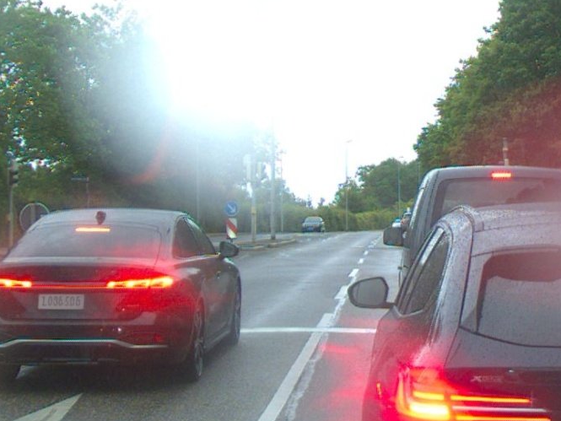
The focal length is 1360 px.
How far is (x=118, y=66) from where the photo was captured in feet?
266

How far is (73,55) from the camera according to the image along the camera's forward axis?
73.4 metres

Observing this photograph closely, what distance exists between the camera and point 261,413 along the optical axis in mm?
10257

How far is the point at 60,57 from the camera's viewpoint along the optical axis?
7067 centimetres

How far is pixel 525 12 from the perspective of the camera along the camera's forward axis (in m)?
67.2

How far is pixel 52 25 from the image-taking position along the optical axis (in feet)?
238

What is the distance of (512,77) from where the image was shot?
215 ft
